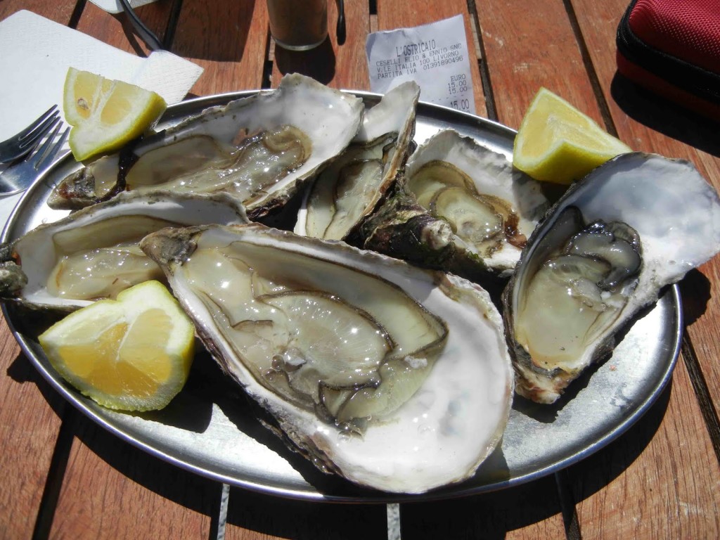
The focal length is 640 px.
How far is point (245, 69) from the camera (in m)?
0.365
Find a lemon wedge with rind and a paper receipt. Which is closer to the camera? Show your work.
Lemon wedge with rind: at (125, 349), depth ~ 21.2 cm
Paper receipt: at (424, 62), depth ~ 34.2 cm
Depths: 21.2 < 34.2
Closer: lemon wedge with rind
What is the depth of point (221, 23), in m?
0.390
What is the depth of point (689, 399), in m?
0.256
